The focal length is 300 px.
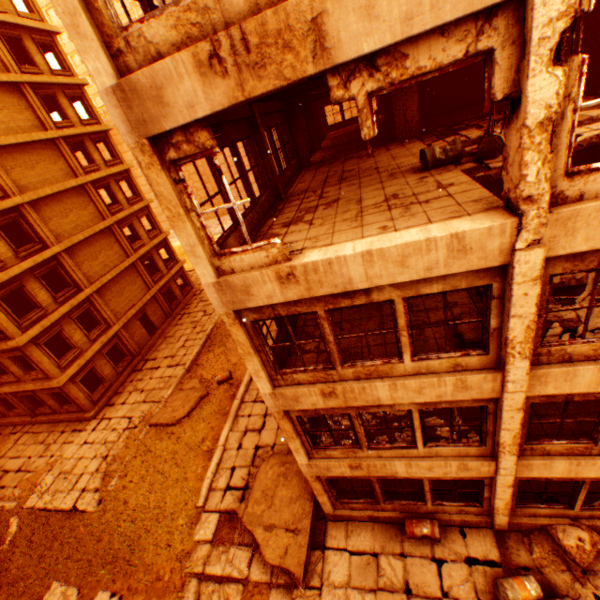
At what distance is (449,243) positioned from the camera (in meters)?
4.36

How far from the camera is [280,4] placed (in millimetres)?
3293

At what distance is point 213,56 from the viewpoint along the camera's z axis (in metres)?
3.54

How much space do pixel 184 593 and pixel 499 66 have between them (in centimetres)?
1523

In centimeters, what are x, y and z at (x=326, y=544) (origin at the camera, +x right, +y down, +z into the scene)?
(86, 782, 961)

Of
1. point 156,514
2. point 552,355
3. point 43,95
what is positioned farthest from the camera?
point 43,95

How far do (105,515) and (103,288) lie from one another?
14231 millimetres

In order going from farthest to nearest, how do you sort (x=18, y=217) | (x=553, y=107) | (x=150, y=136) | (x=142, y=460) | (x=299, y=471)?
(x=18, y=217) → (x=142, y=460) → (x=299, y=471) → (x=150, y=136) → (x=553, y=107)

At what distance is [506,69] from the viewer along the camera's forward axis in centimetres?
333

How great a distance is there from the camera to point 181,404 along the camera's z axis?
55.2 ft

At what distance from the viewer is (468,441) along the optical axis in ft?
23.5

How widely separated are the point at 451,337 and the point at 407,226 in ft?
10.2

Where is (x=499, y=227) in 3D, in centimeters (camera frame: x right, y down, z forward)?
(274, -100, 413)

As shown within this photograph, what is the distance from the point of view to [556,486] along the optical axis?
8812mm

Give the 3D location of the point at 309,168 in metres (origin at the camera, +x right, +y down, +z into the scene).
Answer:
(0.43, -5.77, 13.13)

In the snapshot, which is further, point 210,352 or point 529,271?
point 210,352

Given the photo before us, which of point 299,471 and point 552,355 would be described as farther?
point 299,471

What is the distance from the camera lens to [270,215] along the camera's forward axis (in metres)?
8.27

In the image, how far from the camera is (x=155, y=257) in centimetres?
2673

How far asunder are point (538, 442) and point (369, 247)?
6.26 metres

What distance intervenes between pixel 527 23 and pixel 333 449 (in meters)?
8.59

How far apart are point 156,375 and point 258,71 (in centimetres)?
2123

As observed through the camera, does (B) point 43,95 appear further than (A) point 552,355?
Yes
